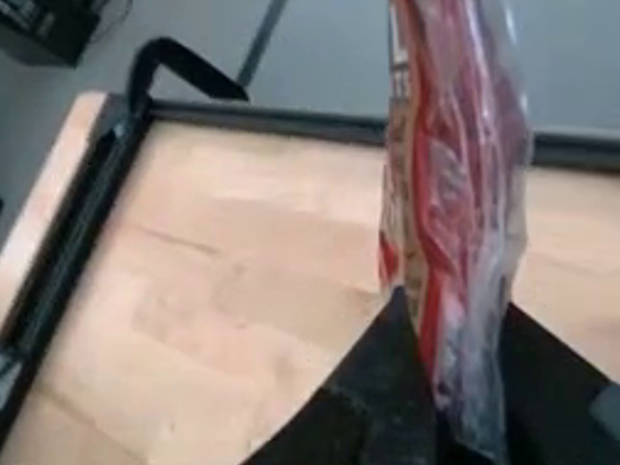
Which is nearest the camera out of the point at column 323, row 70 and the point at column 38, row 33?
Answer: the point at column 323, row 70
Find the distance between the point at column 239, row 252 and the camera. [mm] A rough figure will do.
Answer: 691 mm
i need the depth for the point at column 97, row 18
[mm] A rough figure will do.
Answer: 2859 mm
